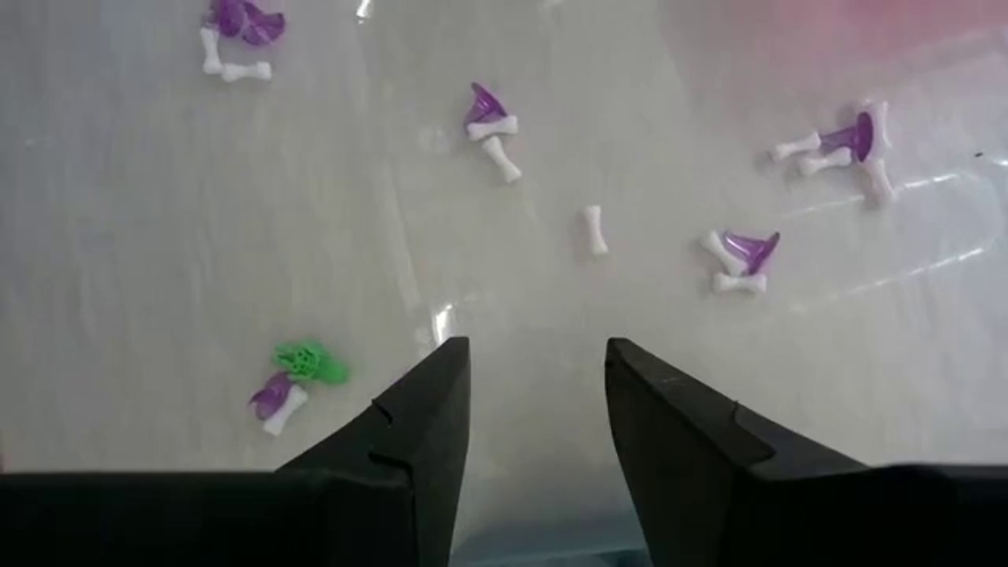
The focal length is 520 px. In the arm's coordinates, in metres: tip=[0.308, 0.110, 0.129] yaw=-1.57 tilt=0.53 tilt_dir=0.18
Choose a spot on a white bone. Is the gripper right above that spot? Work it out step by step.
White bone: pixel (295, 400)
Where the gripper would land: (553, 365)
Gap right in the image ~ -0.121 m
Gap up in the image ~ -0.018 m
Image right, in the arm's axes = (cos(yaw), sin(yaw)) = (cos(-1.57), sin(-1.57)) = (0.001, -1.000)
Image up, in the arm's axes = (-sin(yaw), cos(yaw)) = (1.000, 0.001)
Move = gap right * image right + gap up * image up = -0.121 * (0.001, -1.000) + (-0.018) * (1.000, 0.001) = (-0.018, 0.121) m
Target = tip + move = (0.308, 0.110) + (-0.018, 0.121) = (0.290, 0.231) m
Distance to move = sqrt((-0.018)**2 + 0.121**2) = 0.122 m
Lined up (within 0.02 m)? 0.122 >= 0.02, so no
